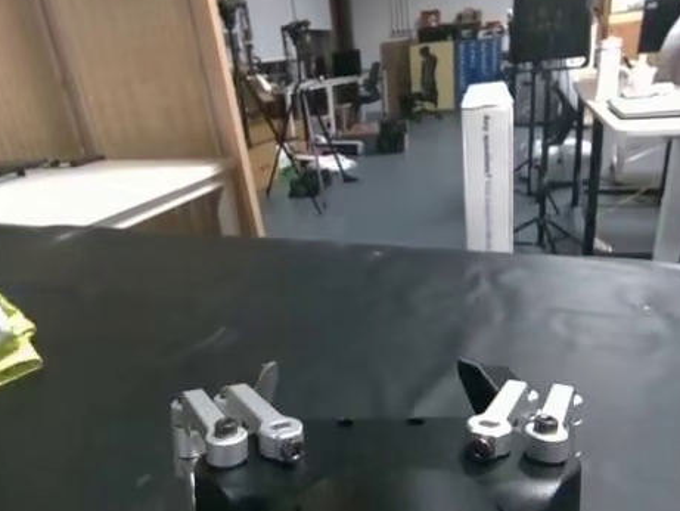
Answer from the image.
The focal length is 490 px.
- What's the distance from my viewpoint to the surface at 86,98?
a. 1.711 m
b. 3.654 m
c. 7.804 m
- a
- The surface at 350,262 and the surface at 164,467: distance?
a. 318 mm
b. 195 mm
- a
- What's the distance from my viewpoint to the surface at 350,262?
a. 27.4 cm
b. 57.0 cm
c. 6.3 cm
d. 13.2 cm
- b
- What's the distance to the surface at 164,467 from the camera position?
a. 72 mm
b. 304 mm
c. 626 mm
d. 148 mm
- b
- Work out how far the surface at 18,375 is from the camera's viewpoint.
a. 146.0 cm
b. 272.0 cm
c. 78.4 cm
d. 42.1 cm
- d
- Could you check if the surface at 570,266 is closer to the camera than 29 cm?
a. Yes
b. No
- b
